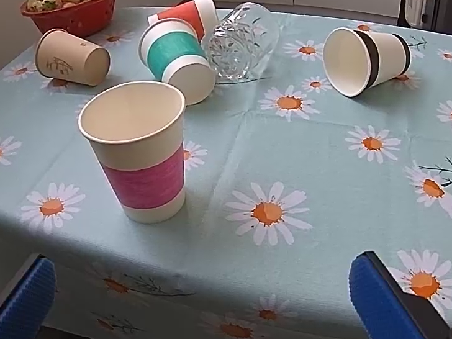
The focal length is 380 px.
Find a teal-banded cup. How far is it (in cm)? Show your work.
Pixel: (171, 51)
Edges: (153, 74), (201, 50)
Span in the image = √((201 - 153)² + (74 - 50)²) = 54 px
Actual span ≈ 5.9 cm
Distance from the camera = focal length × actual span / span in the image = 380 × 5.9 / 54 = 41.5 cm
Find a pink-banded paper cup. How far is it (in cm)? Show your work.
Pixel: (133, 125)
Edges: (131, 218), (132, 82)
Span in the image = √((132 - 131)² + (218 - 82)²) = 136 px
Actual span ≈ 10.4 cm
Distance from the camera = focal length × actual span / span in the image = 380 × 10.4 / 136 = 29.1 cm
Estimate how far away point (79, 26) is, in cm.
58.1
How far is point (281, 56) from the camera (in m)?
0.488
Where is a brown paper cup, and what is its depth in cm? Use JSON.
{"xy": [67, 57], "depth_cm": 45.0}
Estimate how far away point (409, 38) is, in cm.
51.0
